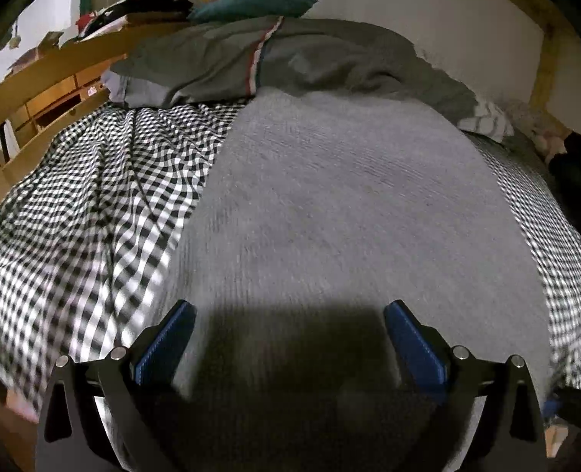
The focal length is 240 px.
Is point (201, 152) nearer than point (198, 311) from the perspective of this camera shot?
No

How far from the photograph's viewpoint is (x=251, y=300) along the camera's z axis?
0.117 meters

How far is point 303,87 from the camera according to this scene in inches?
15.27

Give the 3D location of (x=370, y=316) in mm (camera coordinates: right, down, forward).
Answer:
(43, 43, 115)

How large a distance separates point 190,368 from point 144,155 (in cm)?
25.4

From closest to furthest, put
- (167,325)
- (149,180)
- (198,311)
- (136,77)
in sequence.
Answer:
(167,325)
(198,311)
(149,180)
(136,77)

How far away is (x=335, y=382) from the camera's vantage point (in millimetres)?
93

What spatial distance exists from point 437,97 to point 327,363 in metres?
0.621

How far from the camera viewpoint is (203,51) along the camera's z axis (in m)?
0.390

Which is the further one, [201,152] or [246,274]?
[201,152]

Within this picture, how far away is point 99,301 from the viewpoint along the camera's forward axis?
116 millimetres

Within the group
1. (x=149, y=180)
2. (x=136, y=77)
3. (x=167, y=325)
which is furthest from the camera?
(x=136, y=77)

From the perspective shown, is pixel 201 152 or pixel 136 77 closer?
pixel 201 152

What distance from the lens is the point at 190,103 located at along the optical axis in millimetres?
378

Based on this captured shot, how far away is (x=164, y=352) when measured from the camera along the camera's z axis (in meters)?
0.076

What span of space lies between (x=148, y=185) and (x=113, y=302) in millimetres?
126

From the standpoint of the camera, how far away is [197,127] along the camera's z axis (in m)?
0.281

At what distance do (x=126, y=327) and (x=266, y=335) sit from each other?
0.090 meters

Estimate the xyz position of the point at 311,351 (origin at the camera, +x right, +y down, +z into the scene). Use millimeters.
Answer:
(10, 55, 102)

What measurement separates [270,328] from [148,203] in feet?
0.526

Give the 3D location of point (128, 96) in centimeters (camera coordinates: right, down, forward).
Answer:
(-36.9, -32.1, 37.0)

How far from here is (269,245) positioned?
13.7 cm

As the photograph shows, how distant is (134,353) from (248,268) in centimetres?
7.6
